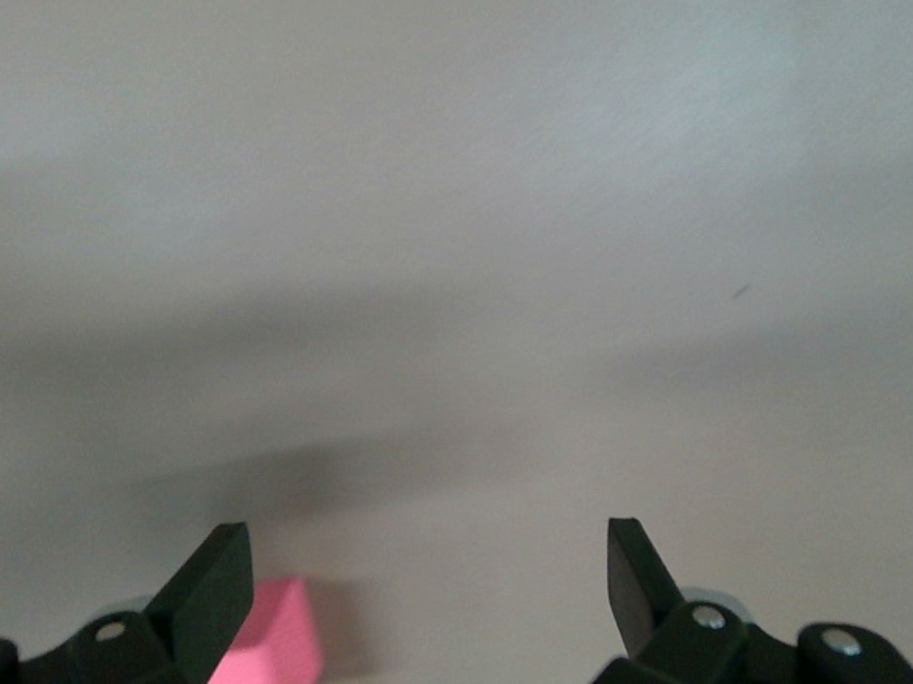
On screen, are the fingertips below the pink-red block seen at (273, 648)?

no

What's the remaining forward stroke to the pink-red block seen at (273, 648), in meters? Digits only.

0.125

